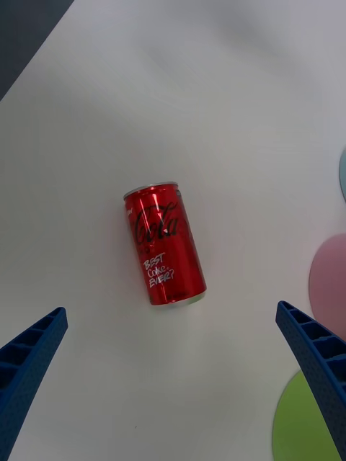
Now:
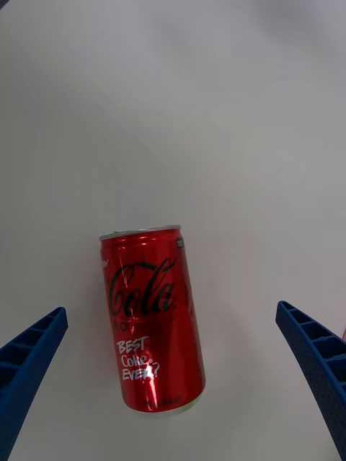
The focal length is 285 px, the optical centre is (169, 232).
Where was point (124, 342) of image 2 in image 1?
[148, 260]
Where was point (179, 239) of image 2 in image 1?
[177, 191]
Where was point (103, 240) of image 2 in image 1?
[126, 197]
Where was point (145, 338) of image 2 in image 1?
[162, 254]
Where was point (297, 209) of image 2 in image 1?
[264, 175]
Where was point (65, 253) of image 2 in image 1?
[98, 213]
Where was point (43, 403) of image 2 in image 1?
[94, 317]
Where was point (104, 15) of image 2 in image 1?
[107, 46]
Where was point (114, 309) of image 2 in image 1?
[139, 240]
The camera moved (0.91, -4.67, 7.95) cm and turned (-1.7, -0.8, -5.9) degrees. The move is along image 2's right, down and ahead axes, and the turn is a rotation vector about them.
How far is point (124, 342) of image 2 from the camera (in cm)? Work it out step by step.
In image 1: (148, 260)
Lens distortion: small
With the camera's turn undone = (148, 260) rotated by (1.7, 0.8, 5.9) degrees = (150, 249)
Disparity in y = 249 − 342 = -93 px
Pixels from centre = 249 − 232 = 17 px
Depth = (focal length × move down − pixels from centre × move ahead) ÷ disparity = (285 × (-4.67) − 17 × 7.95) ÷ (-93) = (-1330.95 − 135.15) ÷ (-93) = -1466.1 ÷ (-93) = 15.8 cm
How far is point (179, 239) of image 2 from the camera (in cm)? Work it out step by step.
In image 1: (177, 191)
Lens distortion: small
With the camera's turn undone = (177, 191) rotated by (1.7, 0.8, 5.9) degrees = (186, 184)
Disparity in y = 184 − 239 = -55 px
Pixels from centre = 184 − 232 = -48 px
Depth = (focal length × move down − pixels from centre × move ahead) ÷ disparity = (285 × (-4.67) − (-48) × 7.95) ÷ (-55) = (-1330.95 − (-381.6)) ÷ (-55) = -949.35 ÷ (-55) = 17.3 cm
